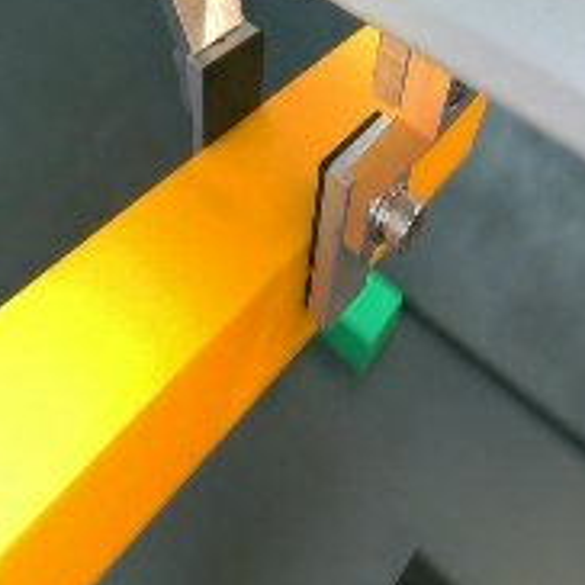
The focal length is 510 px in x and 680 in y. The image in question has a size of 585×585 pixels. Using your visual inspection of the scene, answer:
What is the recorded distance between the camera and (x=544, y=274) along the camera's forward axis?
38.0 centimetres

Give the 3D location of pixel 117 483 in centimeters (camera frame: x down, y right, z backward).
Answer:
(3.4, -4.1, -11.2)

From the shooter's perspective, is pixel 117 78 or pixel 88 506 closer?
pixel 88 506

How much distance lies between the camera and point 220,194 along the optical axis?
14.5 centimetres

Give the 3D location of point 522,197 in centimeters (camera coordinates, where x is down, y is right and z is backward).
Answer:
(-5.0, 16.3, -38.0)

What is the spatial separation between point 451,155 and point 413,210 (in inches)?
3.80

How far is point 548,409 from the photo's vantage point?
385mm

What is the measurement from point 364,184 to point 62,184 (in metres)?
0.315

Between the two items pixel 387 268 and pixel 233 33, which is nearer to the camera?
pixel 233 33

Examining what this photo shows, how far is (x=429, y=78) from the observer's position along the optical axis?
0.113 meters

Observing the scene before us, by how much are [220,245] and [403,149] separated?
0.049 meters

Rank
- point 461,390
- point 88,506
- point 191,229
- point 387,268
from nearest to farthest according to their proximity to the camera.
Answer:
point 88,506, point 191,229, point 461,390, point 387,268

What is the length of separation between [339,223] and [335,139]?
41 mm

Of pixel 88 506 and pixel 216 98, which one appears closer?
pixel 88 506

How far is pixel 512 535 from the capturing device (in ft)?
1.122

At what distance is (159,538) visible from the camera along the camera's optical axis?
0.313 m

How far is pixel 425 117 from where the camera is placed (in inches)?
4.75

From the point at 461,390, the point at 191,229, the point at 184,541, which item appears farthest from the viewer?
the point at 461,390

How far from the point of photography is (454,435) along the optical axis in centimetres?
37.4

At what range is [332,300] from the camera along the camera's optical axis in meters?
0.147

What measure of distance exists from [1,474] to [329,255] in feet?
0.286

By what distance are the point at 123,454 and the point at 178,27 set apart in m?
0.087

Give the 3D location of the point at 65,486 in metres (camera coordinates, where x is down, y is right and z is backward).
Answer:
(0.030, -0.046, -0.096)
